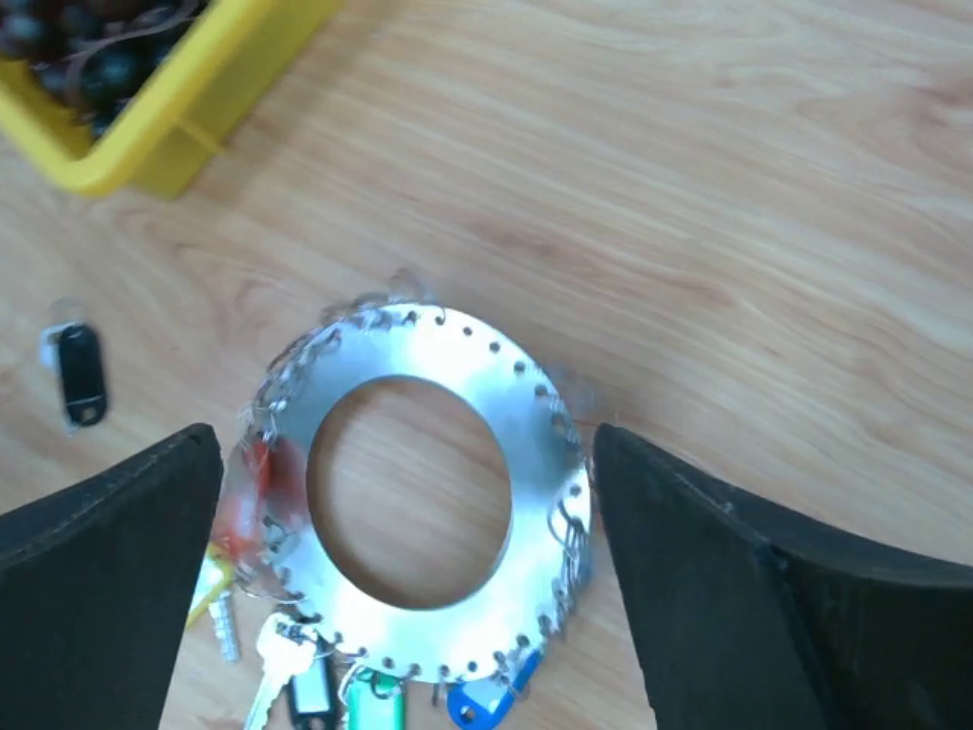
In the left-right direction, how far is the loose black tag from the fingers?
Options: 14.9 cm left | 14.9 cm right
14.9 cm left
I need the approach-axis distance from the fingertips to the loose black tag.
Options: 6.4 cm | 10.8 cm
10.8 cm
